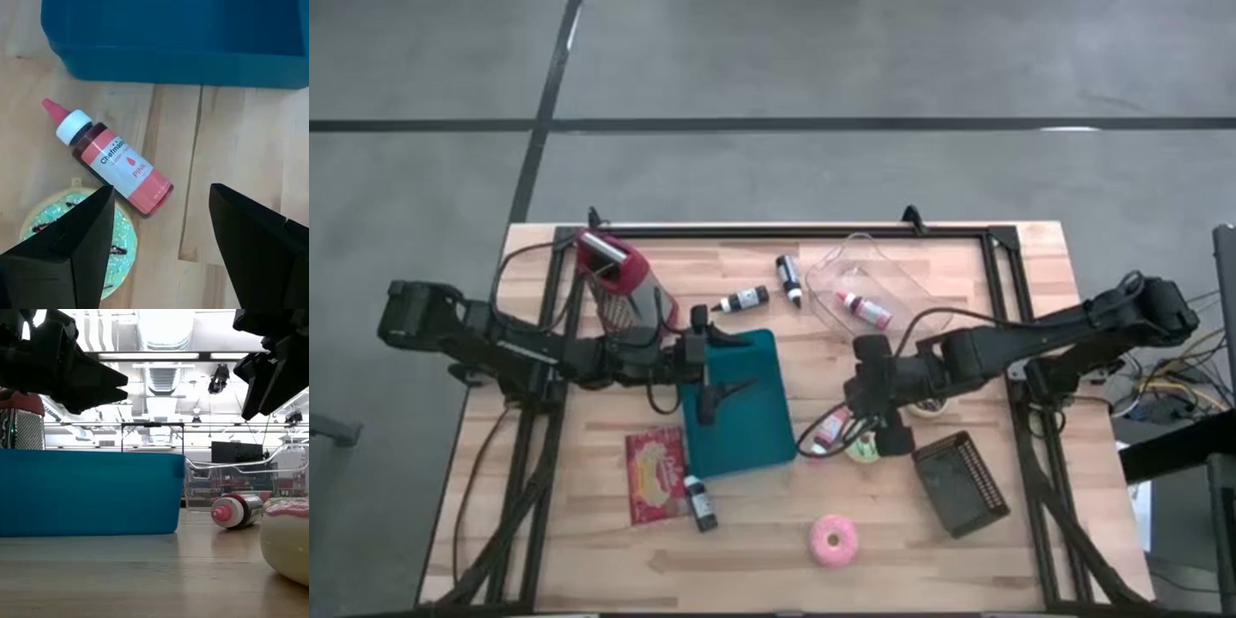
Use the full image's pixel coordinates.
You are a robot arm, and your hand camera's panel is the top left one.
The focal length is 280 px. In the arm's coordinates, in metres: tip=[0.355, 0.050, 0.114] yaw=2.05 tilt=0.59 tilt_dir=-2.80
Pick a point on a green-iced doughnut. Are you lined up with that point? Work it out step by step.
Green-iced doughnut: at (121, 265)
Where the gripper would land: (145, 207)
Error right in the image ≈ -0.016 m
Error up in the image ≈ -0.038 m
Image right, in the arm's axes = (cos(yaw), sin(yaw)) = (cos(2.05), sin(2.05)) = (-0.461, 0.887)
Image up, in the arm's axes = (-sin(yaw), cos(yaw)) = (-0.887, -0.461)
Move = error right * image right + error up * image up = -0.016 * (-0.461, 0.887) + (-0.038) * (-0.887, -0.461) = (0.041, 0.003) m
New position = tip + move = (0.355, 0.050) + (0.041, 0.003) = (0.396, 0.053) m
Length of the move = sqrt(0.041^2 + 0.003^2) = 0.041 m
Lined up (within 0.02 m)? 0.041 >= 0.02, so no
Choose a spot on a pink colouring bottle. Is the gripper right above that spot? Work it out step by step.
Pink colouring bottle: at (113, 165)
Where the gripper would land: (145, 207)
Error right in the image ≈ -0.023 m
Error up in the image ≈ 0.029 m
Image right, in the arm's axes = (cos(yaw), sin(yaw)) = (cos(2.05), sin(2.05)) = (-0.461, 0.887)
Image up, in the arm's axes = (-sin(yaw), cos(yaw)) = (-0.887, -0.461)
Move = error right * image right + error up * image up = -0.023 * (-0.461, 0.887) + 0.029 * (-0.887, -0.461) = (-0.015, -0.034) m
New position = tip + move = (0.355, 0.050) + (-0.015, -0.034) = (0.340, 0.016) m
Length of the move = sqrt((-0.015)^2 + (-0.034)^2) = 0.037 m
Lined up (within 0.02 m)? 0.037 >= 0.02, so no
